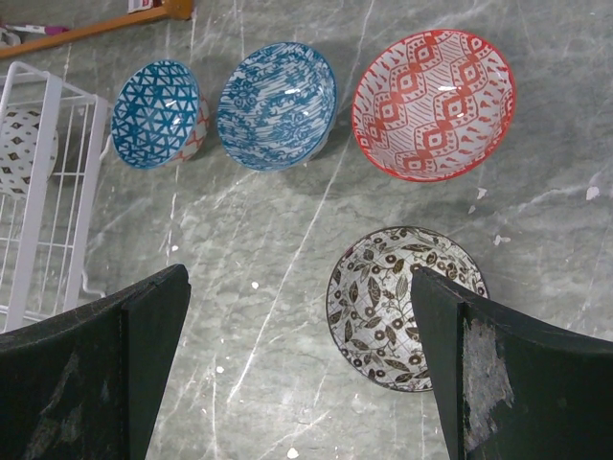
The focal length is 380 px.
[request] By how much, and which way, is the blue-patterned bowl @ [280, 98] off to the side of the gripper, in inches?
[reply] Left: 1.2 inches
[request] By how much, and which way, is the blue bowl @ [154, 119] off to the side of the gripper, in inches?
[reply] Left: 7.1 inches
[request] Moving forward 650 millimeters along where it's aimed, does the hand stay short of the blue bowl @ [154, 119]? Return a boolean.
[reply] False
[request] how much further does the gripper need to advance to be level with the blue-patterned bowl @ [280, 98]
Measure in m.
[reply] 0.258 meters
